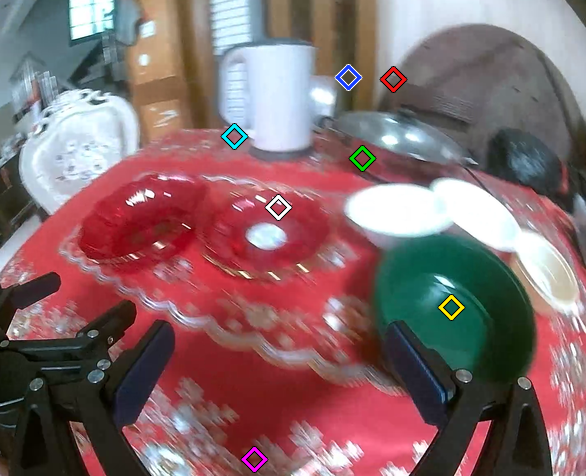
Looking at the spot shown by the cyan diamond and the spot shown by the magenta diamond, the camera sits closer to the spot shown by the magenta diamond.
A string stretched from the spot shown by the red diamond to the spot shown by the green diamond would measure 58.0 cm.
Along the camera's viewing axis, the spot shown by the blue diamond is 85.4 cm out.
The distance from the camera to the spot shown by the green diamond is 40.6 cm.
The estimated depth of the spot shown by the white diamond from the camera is 34.1 cm.
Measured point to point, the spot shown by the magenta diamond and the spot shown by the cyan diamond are 66.2 cm apart.
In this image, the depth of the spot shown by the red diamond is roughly 71.5 cm.
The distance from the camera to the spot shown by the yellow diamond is 23.3 cm.
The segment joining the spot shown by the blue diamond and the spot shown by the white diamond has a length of 83.0 cm.
